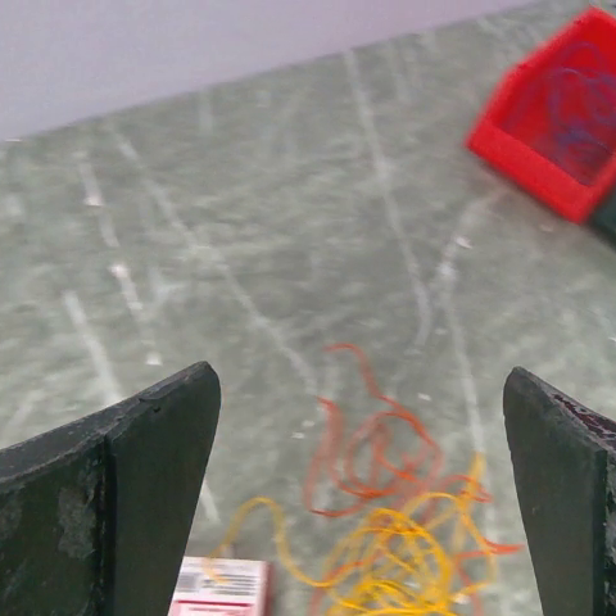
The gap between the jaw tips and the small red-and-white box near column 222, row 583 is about 23.7 centimeters.
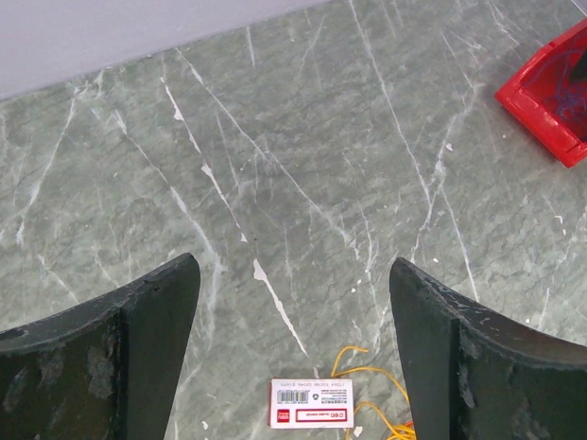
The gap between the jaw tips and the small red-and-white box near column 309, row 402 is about 23.2 centimeters.
